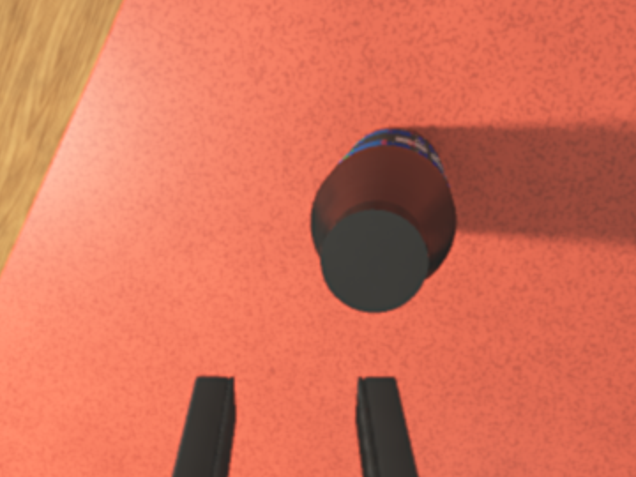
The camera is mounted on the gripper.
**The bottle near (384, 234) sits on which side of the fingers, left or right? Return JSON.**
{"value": "right"}

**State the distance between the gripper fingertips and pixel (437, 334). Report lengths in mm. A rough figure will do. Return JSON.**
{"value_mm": 226}

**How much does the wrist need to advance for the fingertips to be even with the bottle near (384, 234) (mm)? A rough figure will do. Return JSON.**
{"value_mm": 56}

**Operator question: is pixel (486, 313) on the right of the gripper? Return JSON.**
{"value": true}

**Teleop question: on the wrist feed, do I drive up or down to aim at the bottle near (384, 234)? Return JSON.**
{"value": "up"}

